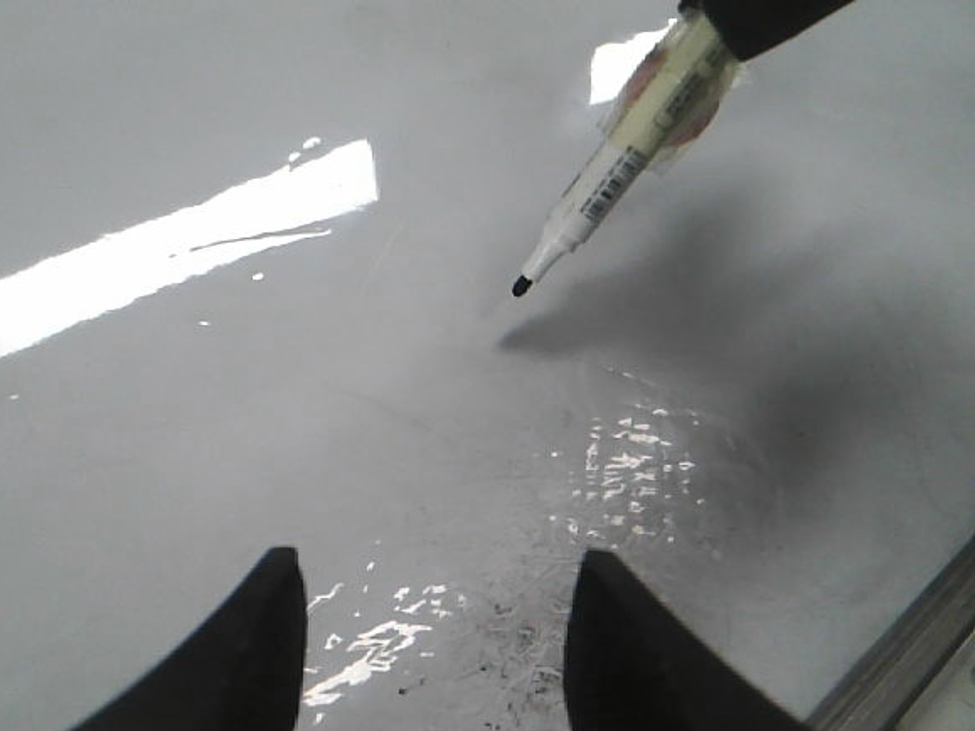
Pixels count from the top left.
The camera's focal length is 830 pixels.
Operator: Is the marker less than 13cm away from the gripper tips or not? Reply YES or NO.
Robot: NO.
